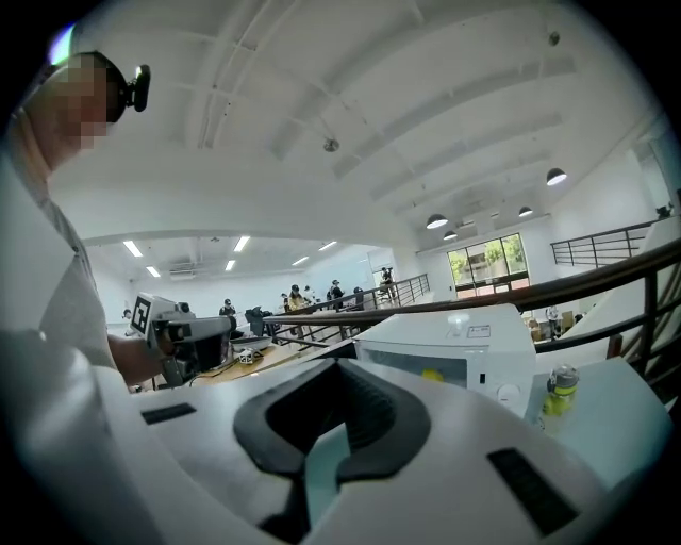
Query: What's the distance from my viewpoint to the spot at x=287, y=198 (inches)? Just the number.
Result: 94.6
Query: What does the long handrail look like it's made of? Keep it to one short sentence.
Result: It looks like dark brown wood or painted metal.
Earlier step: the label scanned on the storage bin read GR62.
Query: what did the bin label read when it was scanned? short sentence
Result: The bin label read GR62.
Query: Depth estimate for the spot at x=298, y=207, please. In inches, please. Just the number.
Result: 99.6
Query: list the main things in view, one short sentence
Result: There's a person with a head-mounted device, a hand-held gripper, a white boxy appliance, a bottle with a yellow-green part, railings, ceiling lamps, a window and people in the background.
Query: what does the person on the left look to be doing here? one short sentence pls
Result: They seem to be operating a hand-held gripper device while wearing a head-mounted camera.
Query: what is distance of the microwave @ x=447, y=345 to the camera
In inches, please. Just the number.
Result: 9.9
